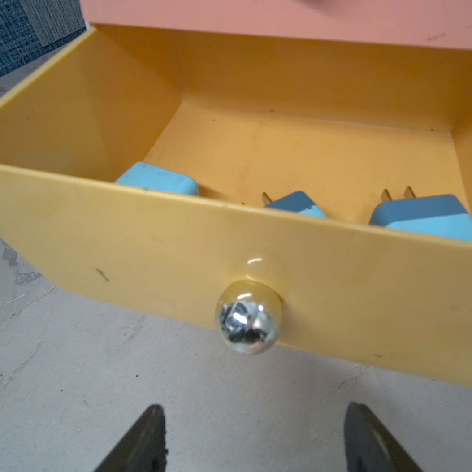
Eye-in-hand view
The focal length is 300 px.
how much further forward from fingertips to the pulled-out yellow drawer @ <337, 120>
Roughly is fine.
15cm.
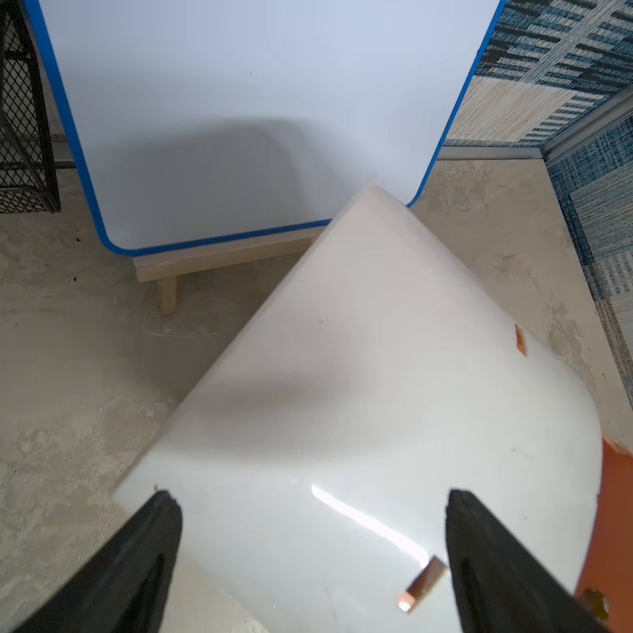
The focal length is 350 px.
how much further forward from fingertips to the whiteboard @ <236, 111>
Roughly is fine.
19cm.
